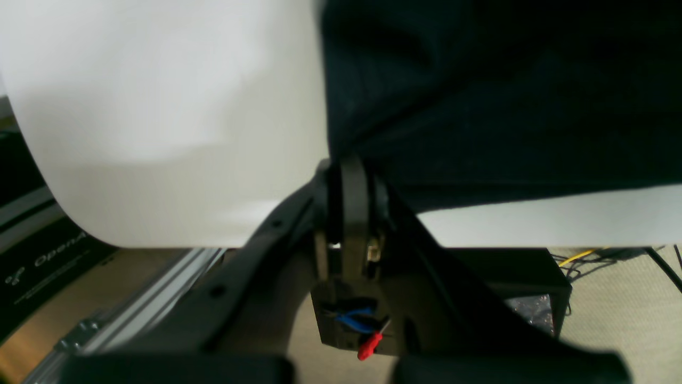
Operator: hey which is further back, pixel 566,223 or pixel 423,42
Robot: pixel 566,223
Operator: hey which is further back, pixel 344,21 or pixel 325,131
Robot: pixel 325,131
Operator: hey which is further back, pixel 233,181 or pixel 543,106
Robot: pixel 233,181
